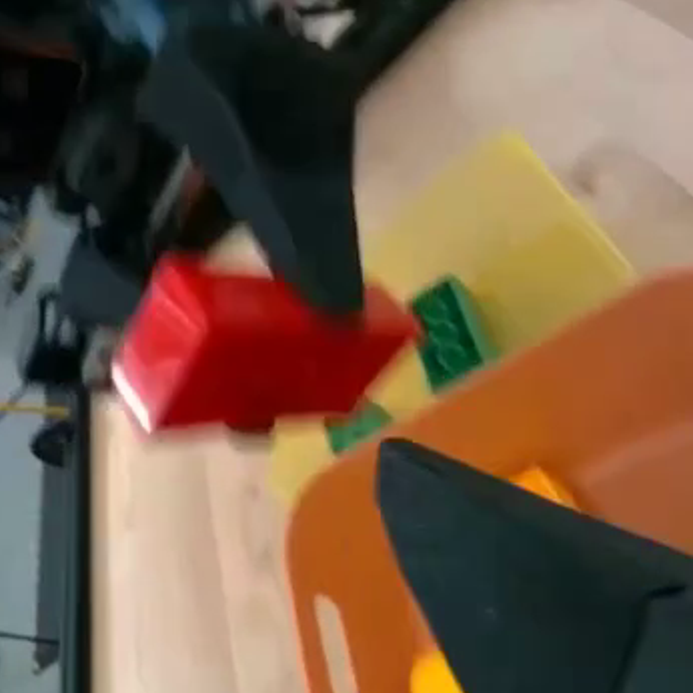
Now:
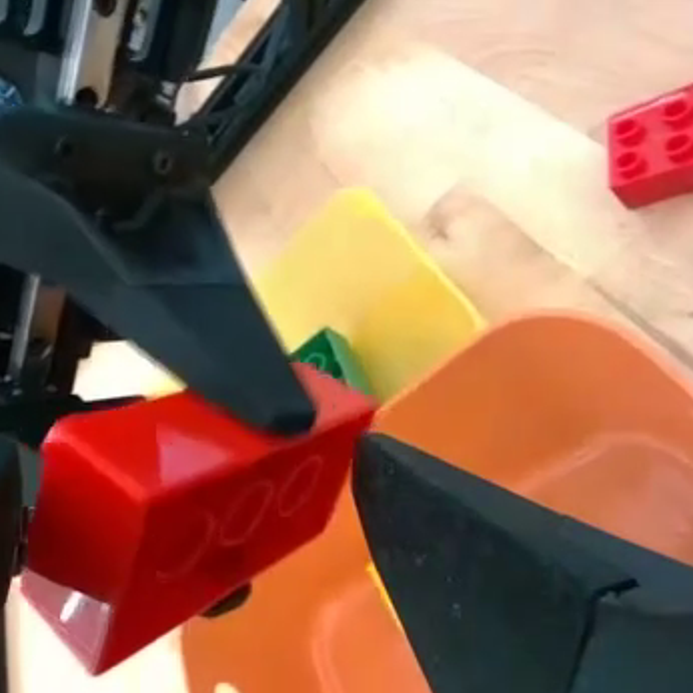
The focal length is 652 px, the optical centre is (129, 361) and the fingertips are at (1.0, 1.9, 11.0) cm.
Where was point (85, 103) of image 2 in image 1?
[273, 22]
